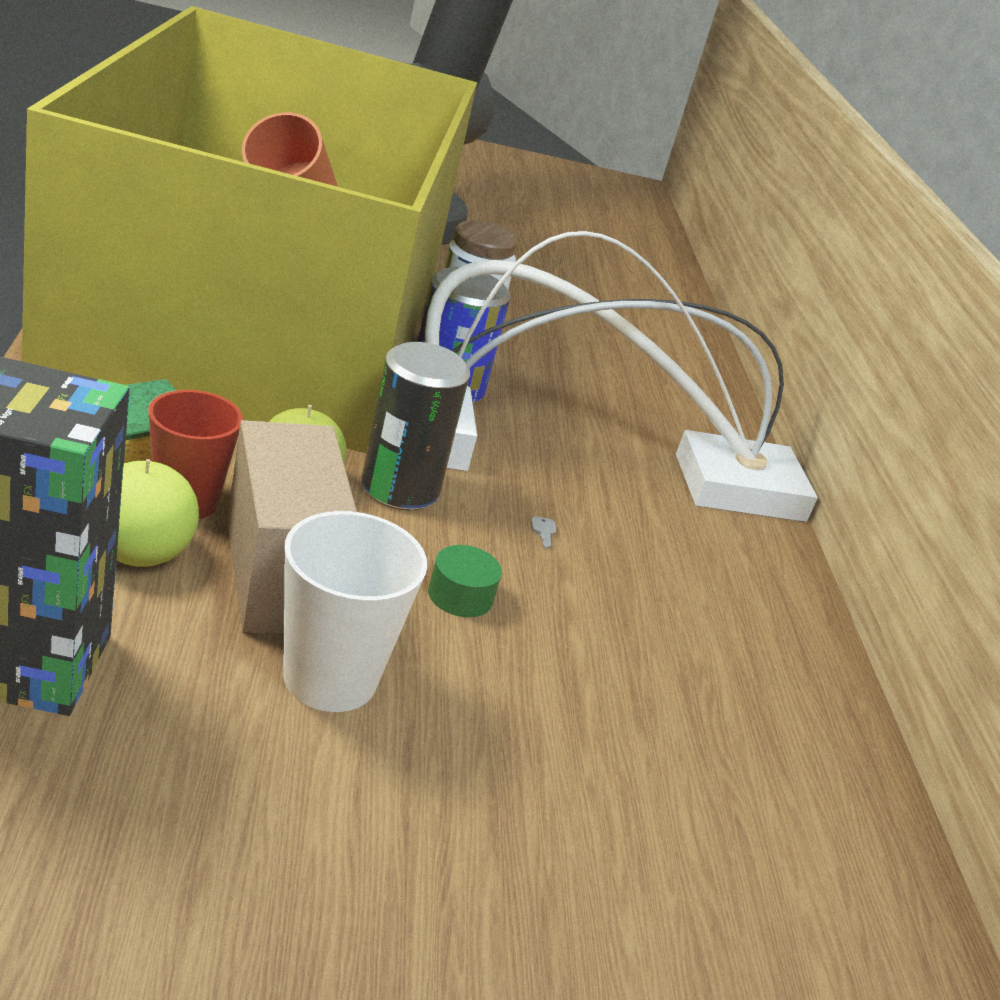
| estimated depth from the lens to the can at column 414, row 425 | 0.93m |
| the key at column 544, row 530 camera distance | 0.99m |
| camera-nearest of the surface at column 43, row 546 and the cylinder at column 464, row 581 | the surface at column 43, row 546 |
